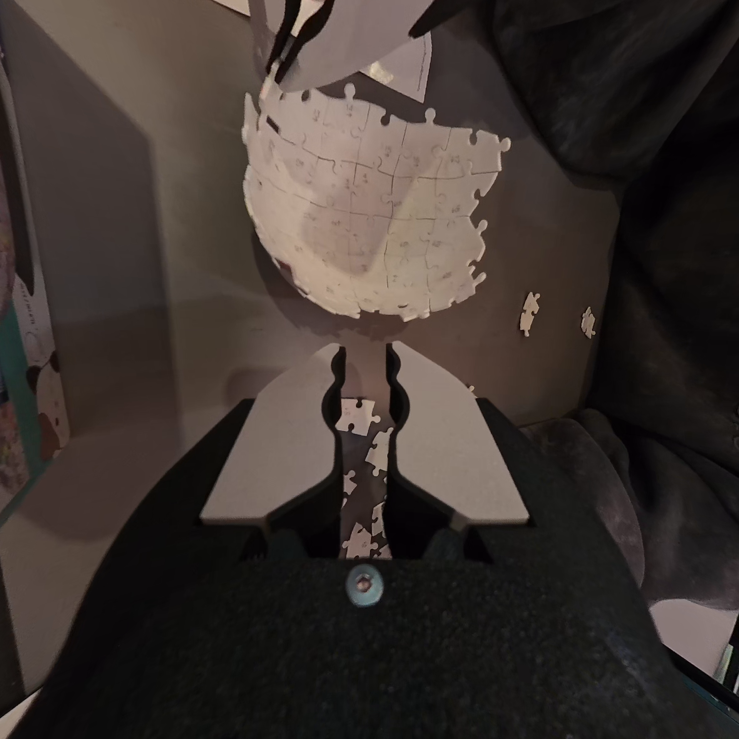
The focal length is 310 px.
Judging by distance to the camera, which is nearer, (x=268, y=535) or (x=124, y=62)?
(x=268, y=535)

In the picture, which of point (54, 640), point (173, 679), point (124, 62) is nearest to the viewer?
point (173, 679)

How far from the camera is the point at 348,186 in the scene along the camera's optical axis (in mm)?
195

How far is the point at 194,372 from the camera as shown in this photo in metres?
0.180

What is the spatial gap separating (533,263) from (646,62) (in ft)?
0.551

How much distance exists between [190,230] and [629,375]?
1.524ft

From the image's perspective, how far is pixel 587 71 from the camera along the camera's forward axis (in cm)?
25.1

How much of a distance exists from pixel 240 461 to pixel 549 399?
1.322ft

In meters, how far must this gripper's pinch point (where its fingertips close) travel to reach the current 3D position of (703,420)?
0.379

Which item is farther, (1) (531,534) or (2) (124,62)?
(2) (124,62)

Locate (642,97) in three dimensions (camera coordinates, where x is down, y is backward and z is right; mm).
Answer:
(-245, -278, 246)

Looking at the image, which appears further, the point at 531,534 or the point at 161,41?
the point at 161,41

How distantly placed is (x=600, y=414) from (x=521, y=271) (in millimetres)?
222

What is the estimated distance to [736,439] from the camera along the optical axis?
289mm

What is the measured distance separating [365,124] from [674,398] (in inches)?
15.81

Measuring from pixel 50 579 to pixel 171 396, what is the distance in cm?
10.9

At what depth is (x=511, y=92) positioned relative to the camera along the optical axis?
0.884 ft

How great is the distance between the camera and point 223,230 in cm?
17.6

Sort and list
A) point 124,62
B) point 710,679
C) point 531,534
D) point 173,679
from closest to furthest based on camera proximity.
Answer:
point 173,679, point 531,534, point 124,62, point 710,679

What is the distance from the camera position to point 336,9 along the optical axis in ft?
0.333

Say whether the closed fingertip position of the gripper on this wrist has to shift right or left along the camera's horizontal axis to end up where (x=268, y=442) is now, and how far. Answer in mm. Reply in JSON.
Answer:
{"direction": "left", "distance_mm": 24}

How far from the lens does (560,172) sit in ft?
1.060

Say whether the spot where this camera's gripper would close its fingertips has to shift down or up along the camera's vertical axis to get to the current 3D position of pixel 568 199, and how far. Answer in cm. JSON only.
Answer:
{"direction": "up", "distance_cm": 17.4}

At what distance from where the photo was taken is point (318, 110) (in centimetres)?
16.2

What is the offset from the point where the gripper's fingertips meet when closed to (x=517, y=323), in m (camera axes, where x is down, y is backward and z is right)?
(-0.039, -0.185, 0.158)

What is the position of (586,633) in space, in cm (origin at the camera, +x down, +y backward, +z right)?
(3.8, -4.4, 3.1)

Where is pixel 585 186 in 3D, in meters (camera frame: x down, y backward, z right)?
(-0.206, -0.349, 0.243)
